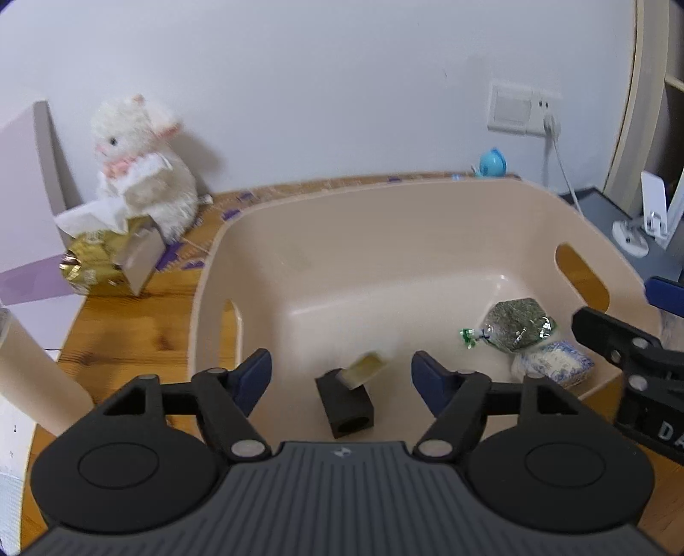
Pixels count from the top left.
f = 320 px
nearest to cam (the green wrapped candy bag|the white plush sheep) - the green wrapped candy bag
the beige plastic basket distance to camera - 30.3 centimeters
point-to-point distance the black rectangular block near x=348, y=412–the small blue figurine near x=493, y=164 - 43.9 centimeters
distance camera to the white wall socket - 45.1 centimeters
